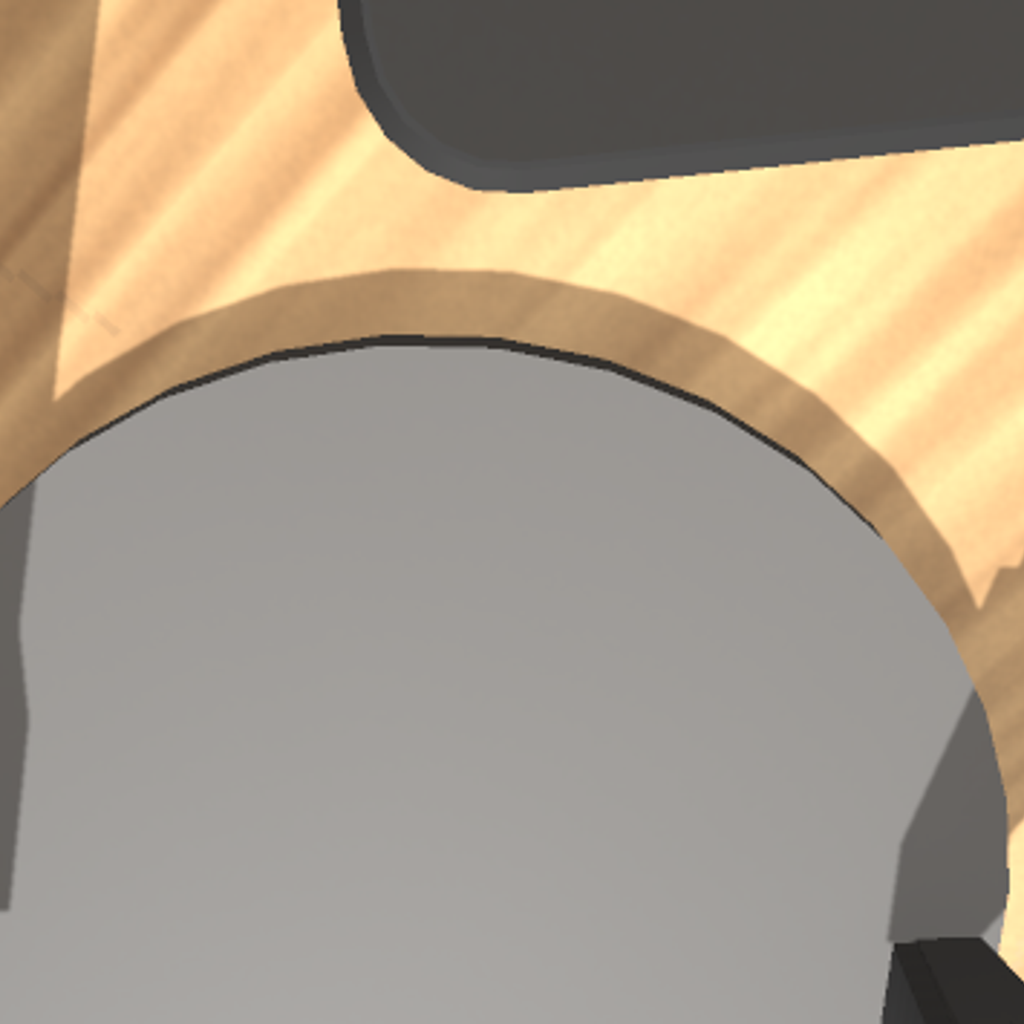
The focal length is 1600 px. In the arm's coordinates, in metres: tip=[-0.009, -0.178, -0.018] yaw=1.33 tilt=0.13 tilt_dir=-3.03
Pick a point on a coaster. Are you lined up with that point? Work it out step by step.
Coaster: pixel (431, 840)
Spot straight below the gripper: (436, 950)
Error right in the image ≈ 0.000 m
Error up in the image ≈ 0.009 m
Image right, in the arm's axes = (cos(yaw), sin(yaw)) = (cos(1.33), sin(1.33)) = (0.238, 0.971)
Image up, in the arm's axes = (-sin(yaw), cos(yaw)) = (-0.971, 0.238)
Move = error right × image right + error up × image up = 0.000 × (0.238, 0.971) + 0.009 × (-0.971, 0.238) = (-0.009, 0.002) m
Goal = tip + move = (-0.009, -0.178) + (-0.009, 0.002) = (-0.018, -0.176) m
Length of the move = √((-0.009)² + 0.002²) = 0.009 m
Lined up (within 0.02 m)? 0.009 < 0.02, so yes
